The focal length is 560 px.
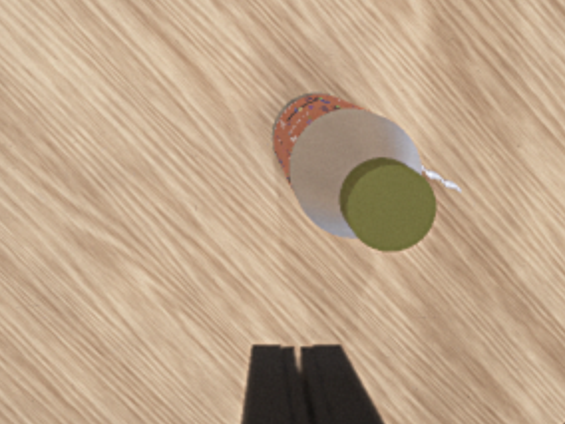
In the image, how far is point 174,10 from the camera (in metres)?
0.318

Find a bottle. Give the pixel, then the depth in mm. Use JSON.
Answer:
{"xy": [373, 190], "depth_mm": 192}

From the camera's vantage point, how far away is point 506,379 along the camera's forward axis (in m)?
0.408

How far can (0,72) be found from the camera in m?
0.318

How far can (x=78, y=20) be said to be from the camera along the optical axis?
31.4 centimetres

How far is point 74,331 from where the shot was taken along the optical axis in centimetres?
36.9

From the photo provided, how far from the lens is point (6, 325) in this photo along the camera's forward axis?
364mm

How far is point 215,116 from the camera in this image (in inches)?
13.34

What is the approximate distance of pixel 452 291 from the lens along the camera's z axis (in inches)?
15.24
